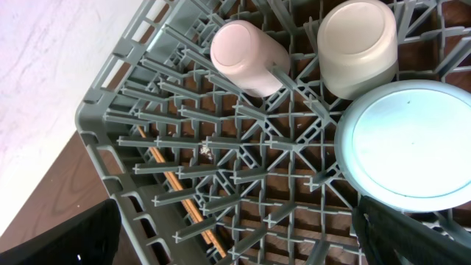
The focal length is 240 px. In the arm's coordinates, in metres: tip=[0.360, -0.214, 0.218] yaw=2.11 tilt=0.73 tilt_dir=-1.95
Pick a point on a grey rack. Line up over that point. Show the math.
Grey rack: at (278, 131)
Going straight down, the gripper lands at: (317, 183)
Gap right in the image ≈ -0.049 m
Gap up in the image ≈ 0.062 m
Image right, in the arm's axes = (cos(yaw), sin(yaw)) = (cos(2.11), sin(2.11)) = (-0.513, 0.858)
Image up, in the arm's axes = (-sin(yaw), cos(yaw)) = (-0.858, -0.513)
Move = gap right × image right + gap up × image up = -0.049 × (-0.513, 0.858) + 0.062 × (-0.858, -0.513) = (-0.028, -0.074) m
Target = tip + move = (0.360, -0.214) + (-0.028, -0.074) = (0.332, -0.288) m
Distance to move = √((-0.028)² + (-0.074)²) = 0.079 m
Lined up before the move (within 0.02 m)? 0.079 ≥ 0.02, so no
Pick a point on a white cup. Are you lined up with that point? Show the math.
White cup: at (246, 51)
Going straight down, the gripper lands at: (317, 183)
Gap right in the image ≈ -0.049 m
Gap up in the image ≈ 0.130 m
Image right, in the arm's axes = (cos(yaw), sin(yaw)) = (cos(2.11), sin(2.11)) = (-0.513, 0.858)
Image up, in the arm's axes = (-sin(yaw), cos(yaw)) = (-0.858, -0.513)
Move = gap right × image right + gap up × image up = -0.049 × (-0.513, 0.858) + 0.130 × (-0.858, -0.513) = (-0.086, -0.109) m
Target = tip + move = (0.360, -0.214) + (-0.086, -0.109) = (0.274, -0.323) m
Distance to move = √((-0.086)² + (-0.109)²) = 0.139 m
Lined up (within 0.02 m)? 0.139 ≥ 0.02, so no
